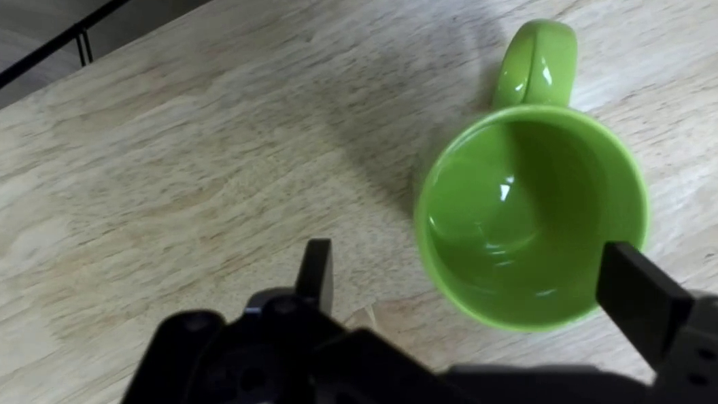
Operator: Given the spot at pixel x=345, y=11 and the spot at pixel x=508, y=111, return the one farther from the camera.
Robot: spot at pixel x=345, y=11
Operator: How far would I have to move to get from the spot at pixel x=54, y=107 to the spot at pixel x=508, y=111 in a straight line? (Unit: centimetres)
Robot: 25.2
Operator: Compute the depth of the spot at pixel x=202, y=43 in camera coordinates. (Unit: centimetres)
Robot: 27.5
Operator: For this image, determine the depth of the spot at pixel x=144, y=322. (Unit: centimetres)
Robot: 30.5
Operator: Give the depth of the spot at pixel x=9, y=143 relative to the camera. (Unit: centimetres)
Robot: 29.2
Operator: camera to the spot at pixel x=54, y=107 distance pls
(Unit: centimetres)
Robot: 28.7
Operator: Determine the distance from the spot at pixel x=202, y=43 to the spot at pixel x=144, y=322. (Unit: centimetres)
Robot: 16.7
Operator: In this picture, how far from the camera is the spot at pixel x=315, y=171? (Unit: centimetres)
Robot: 28.2
